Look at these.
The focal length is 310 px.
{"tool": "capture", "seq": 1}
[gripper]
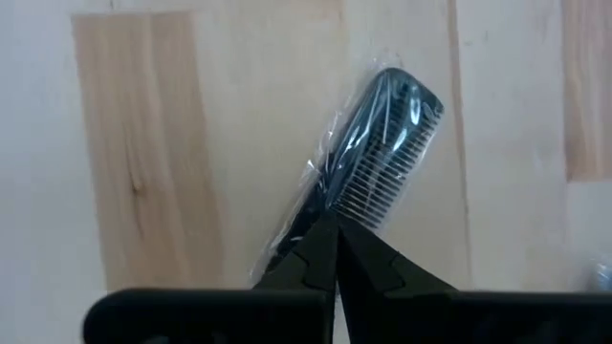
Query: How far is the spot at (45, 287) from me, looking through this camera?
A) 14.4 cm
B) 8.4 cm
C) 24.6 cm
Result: B)
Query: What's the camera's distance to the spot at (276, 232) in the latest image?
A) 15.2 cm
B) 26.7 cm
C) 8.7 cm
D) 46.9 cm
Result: C)
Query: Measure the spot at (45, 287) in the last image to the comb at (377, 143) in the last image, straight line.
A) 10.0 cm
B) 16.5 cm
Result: A)
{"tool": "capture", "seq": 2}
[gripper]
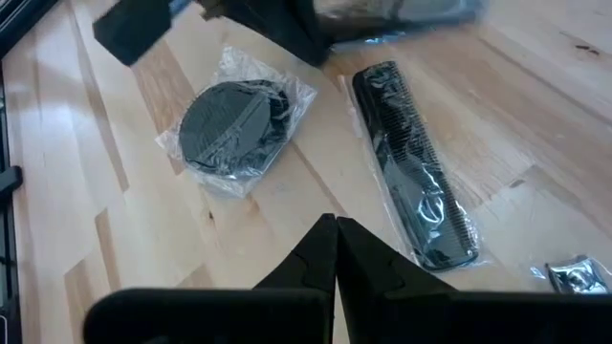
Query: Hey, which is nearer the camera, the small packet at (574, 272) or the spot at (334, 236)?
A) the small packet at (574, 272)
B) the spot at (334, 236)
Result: B)
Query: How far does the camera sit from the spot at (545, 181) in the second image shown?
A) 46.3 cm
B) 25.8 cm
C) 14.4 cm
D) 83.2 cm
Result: C)
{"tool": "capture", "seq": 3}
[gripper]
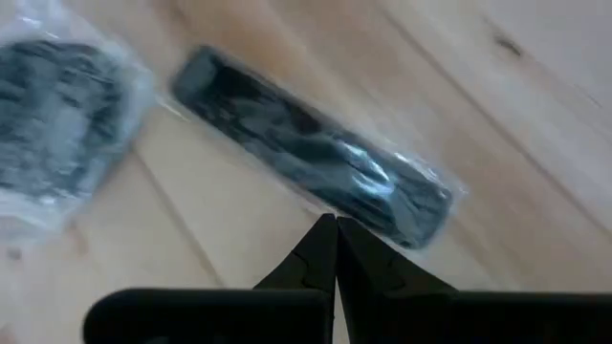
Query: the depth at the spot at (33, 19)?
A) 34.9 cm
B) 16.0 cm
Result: B)
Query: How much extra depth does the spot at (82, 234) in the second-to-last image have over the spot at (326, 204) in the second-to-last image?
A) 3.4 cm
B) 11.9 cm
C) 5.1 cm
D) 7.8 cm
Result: D)
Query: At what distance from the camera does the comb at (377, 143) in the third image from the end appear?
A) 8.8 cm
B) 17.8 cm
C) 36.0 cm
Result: A)
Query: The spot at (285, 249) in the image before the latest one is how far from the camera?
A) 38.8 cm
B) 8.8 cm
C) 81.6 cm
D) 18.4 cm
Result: D)
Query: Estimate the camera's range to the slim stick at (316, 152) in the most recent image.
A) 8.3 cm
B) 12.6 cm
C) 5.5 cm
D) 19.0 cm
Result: B)
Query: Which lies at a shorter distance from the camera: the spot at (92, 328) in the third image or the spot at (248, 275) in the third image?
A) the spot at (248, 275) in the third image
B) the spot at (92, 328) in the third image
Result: B)
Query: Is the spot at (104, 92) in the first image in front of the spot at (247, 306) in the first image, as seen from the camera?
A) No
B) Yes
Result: A)
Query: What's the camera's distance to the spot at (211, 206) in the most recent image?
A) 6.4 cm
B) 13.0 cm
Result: B)
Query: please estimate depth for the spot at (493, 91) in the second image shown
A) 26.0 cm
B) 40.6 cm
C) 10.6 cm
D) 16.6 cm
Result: D)
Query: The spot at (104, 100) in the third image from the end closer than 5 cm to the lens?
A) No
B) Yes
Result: A)
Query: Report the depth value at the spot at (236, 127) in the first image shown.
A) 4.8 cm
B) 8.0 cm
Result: B)
